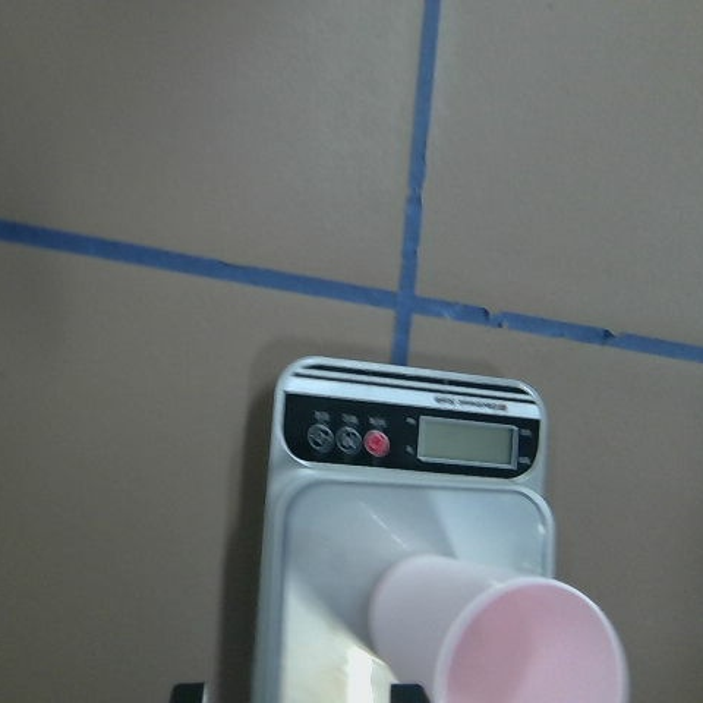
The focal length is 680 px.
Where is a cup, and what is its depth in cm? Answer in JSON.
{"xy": [444, 626], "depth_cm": 25.4}
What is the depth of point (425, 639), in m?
0.262
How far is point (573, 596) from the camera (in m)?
0.261
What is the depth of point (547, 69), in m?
0.395
